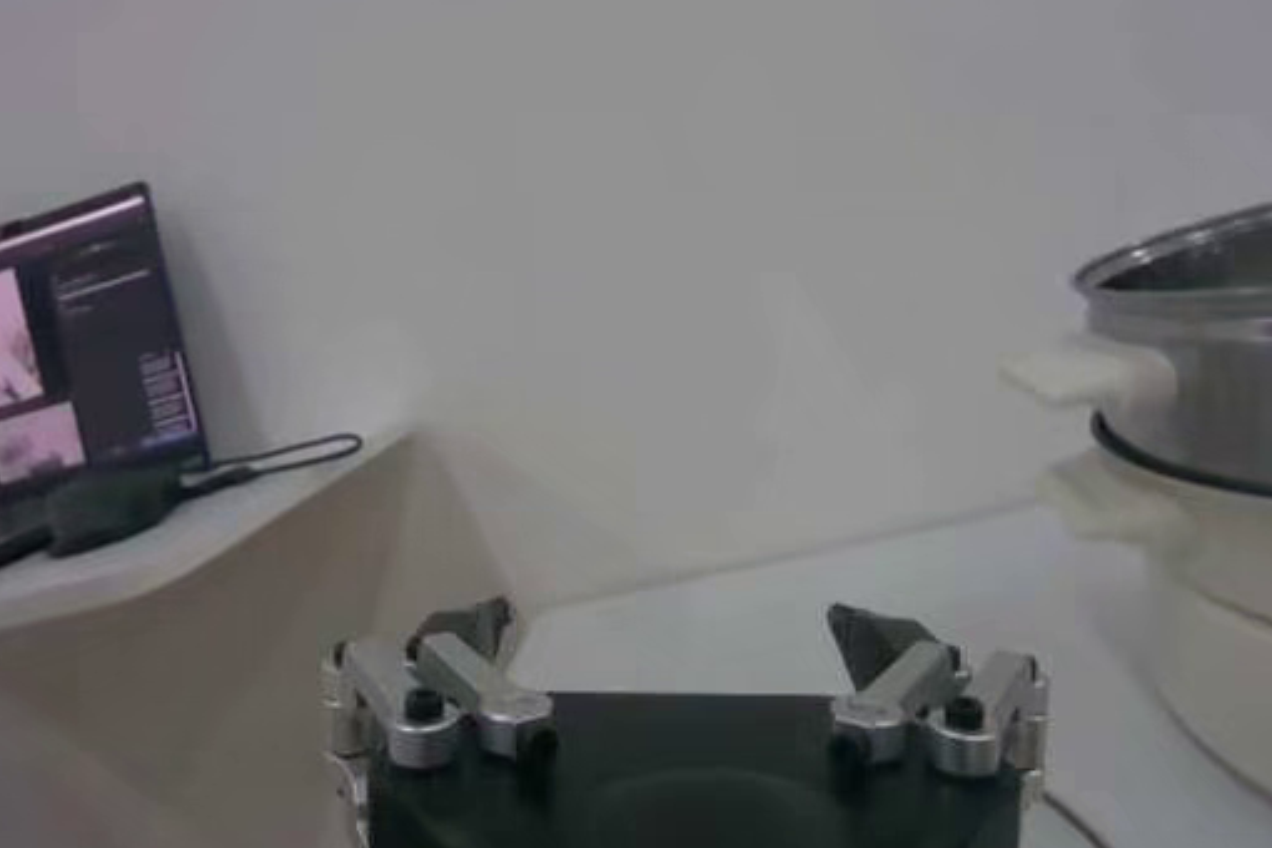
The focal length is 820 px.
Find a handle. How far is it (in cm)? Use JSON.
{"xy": [1093, 372], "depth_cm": 32.7}
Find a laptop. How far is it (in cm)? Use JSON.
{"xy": [13, 332], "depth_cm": 74.1}
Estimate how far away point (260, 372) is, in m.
0.743
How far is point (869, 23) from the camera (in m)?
0.622
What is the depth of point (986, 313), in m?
0.652
